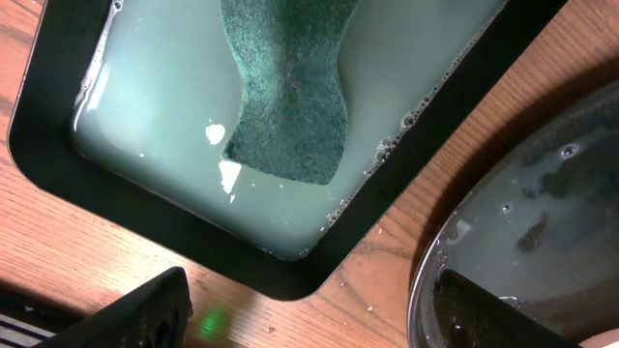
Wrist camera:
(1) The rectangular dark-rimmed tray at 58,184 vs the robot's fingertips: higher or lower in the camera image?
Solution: higher
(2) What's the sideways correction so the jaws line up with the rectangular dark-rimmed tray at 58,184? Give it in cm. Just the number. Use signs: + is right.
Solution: -14.8
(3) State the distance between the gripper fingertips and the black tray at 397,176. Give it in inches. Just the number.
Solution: 4.4
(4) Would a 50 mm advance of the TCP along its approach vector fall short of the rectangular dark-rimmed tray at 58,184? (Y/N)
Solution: Y
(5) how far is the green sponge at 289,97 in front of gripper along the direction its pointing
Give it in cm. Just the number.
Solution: 9.3
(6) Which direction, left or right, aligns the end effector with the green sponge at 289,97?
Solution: left
